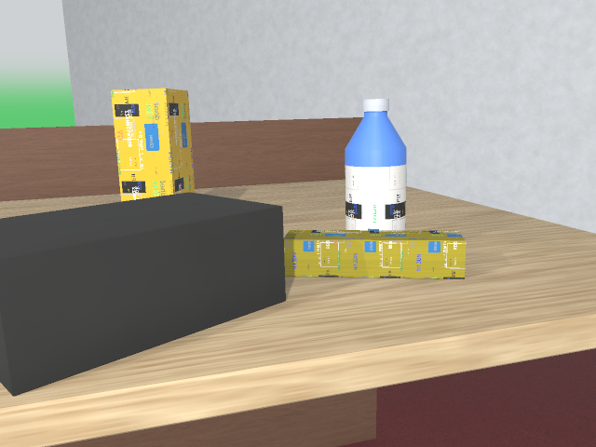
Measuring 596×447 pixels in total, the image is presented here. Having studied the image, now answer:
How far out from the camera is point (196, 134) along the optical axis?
48.20 inches

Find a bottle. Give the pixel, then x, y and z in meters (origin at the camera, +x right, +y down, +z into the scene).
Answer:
(375, 172), at (0.083, -0.054, 0.574)

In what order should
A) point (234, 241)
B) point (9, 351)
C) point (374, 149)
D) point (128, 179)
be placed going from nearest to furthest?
1. point (9, 351)
2. point (234, 241)
3. point (374, 149)
4. point (128, 179)

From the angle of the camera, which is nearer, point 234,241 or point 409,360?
point 409,360

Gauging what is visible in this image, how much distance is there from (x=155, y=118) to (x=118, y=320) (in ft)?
1.05

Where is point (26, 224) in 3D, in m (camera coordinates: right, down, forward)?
(-0.207, 0.001, 0.407)

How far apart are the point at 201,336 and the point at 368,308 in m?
0.14

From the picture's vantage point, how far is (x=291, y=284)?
0.53m

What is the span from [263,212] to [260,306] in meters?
0.08

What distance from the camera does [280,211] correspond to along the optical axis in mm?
460

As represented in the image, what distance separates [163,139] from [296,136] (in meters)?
0.69

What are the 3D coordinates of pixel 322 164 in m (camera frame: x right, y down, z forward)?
(0.061, -0.146, 1.323)

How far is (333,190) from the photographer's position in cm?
115.8

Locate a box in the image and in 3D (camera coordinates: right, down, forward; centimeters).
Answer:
(153, 142), at (-17.0, -9.5, 62.9)

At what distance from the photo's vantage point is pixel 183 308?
40.3 cm

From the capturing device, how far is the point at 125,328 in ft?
1.22

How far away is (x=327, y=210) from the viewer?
0.92 m

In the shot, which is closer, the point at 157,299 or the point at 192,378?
the point at 192,378

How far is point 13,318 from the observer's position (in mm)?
319
